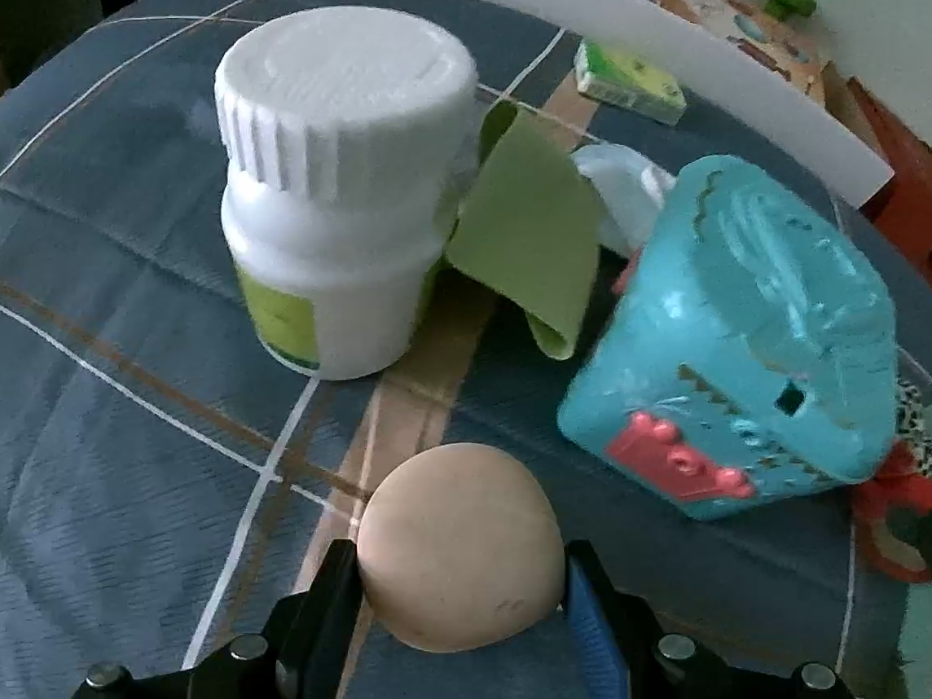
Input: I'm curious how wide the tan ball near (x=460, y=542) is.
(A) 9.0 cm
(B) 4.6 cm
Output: B
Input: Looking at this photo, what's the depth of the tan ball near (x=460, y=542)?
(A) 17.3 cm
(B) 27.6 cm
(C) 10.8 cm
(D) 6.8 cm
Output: C
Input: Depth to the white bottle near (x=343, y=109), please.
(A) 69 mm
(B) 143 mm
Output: A
